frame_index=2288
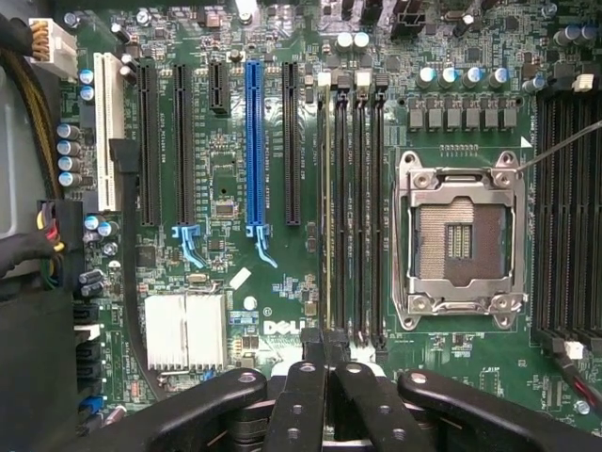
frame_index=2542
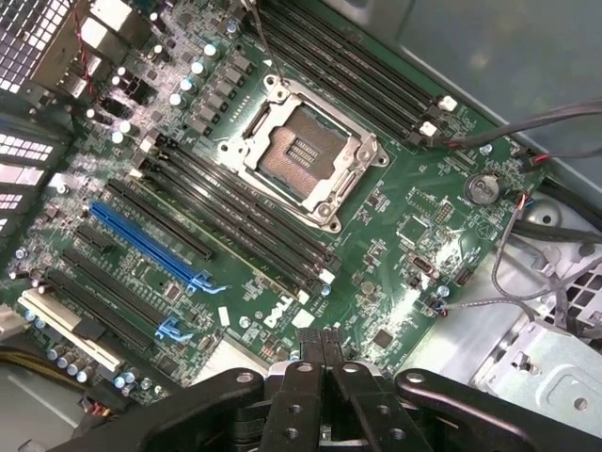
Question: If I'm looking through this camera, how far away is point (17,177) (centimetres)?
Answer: 24.6

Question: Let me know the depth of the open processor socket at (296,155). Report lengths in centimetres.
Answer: 25.7

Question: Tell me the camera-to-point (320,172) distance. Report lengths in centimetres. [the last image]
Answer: 25.7

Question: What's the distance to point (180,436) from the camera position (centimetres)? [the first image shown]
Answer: 8.1

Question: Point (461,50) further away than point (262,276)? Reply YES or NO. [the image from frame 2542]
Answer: NO.

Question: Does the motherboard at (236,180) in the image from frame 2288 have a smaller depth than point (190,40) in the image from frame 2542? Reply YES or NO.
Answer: YES.

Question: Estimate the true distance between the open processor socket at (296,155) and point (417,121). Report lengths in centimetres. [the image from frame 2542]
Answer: 8.5

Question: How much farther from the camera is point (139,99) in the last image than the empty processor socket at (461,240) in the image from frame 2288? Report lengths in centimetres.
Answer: 4.6

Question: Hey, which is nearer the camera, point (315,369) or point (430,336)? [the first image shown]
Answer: point (315,369)

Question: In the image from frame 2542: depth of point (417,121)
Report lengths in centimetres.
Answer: 24.8

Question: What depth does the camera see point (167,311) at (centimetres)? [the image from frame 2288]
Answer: 21.2

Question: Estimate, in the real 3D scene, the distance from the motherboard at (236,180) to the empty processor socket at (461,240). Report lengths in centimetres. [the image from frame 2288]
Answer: 13.5

